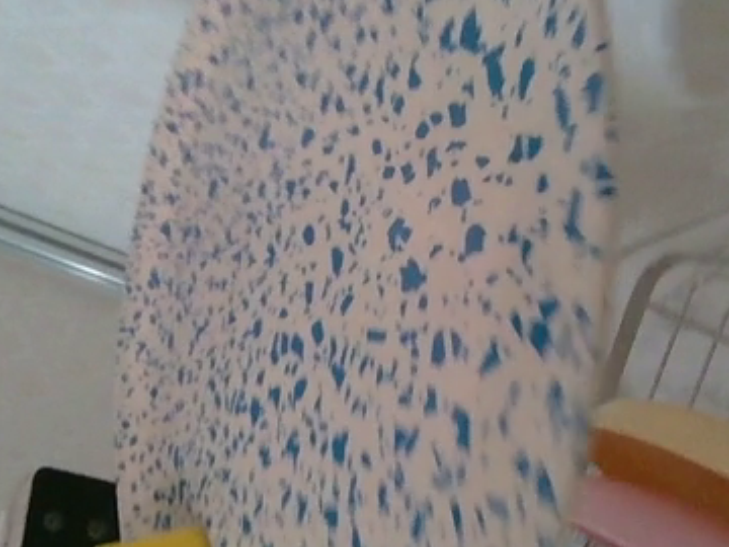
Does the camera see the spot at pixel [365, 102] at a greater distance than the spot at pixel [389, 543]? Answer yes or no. yes
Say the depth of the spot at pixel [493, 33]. Its depth is about 5.6 in.
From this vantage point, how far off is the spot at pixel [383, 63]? Depth: 7.2 in.
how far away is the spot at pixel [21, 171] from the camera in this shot The camera is 28.0 in from the spot at pixel [21, 171].
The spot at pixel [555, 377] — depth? Somewhere near 4.6 in.
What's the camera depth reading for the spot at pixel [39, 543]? Somewhere near 11.2 in.
